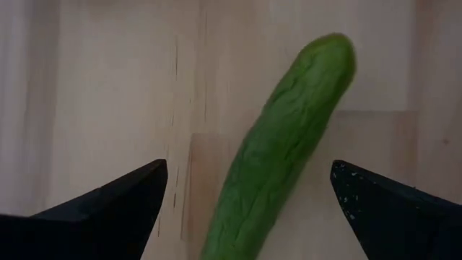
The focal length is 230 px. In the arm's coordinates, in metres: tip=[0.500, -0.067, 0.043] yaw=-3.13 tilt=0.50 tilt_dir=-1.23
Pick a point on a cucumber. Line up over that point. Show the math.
Cucumber: pixel (278, 154)
Going straight down, the gripper lands at: (255, 171)
Gap right in the picture ≈ 0.012 m
Gap up in the picture ≈ 0.009 m
Picture right, in the arm's axes = (cos(yaw), sin(yaw)) = (cos(-3.13), sin(-3.13)) = (-1.000, -0.012)
Picture up, in the arm's axes = (-sin(yaw), cos(yaw)) = (0.012, -1.000)
Move = gap right × picture right + gap up × picture up = 0.012 × (-1.000, -0.012) + 0.009 × (0.012, -1.000) = (-0.012, -0.009) m
Target = tip + move = (0.500, -0.067) + (-0.012, -0.009) = (0.488, -0.076) m
Length of the move = √((-0.012)² + (-0.009)²) = 0.015 m
Lined up already (within 0.02 m)? 0.015 < 0.02, so yes
